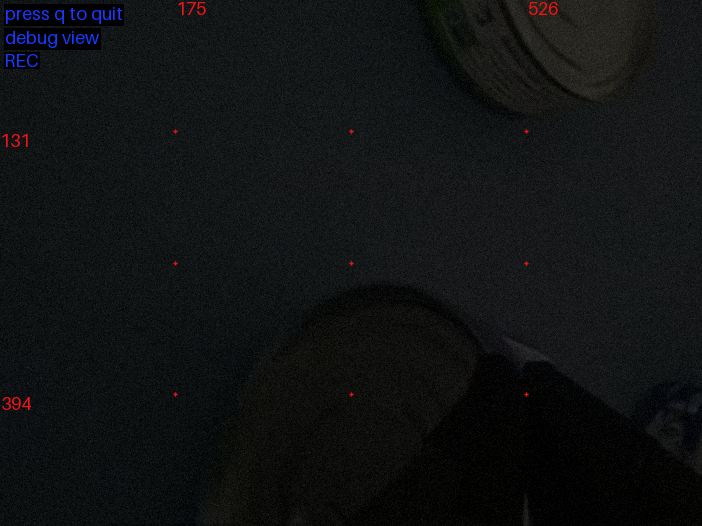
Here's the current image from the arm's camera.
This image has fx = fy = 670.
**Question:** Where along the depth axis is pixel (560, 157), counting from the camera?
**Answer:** 24.1 cm, roughly.

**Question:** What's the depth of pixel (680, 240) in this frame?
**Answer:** I'd say 28.9 cm.

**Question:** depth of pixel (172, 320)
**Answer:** It's about 16.0 cm away.

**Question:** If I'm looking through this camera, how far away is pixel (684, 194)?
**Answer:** Looks like 29.2 cm.

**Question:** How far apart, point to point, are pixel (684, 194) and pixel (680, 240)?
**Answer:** About 2.2 cm.

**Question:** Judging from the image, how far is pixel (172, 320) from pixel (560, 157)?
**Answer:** Around 15.2 cm.

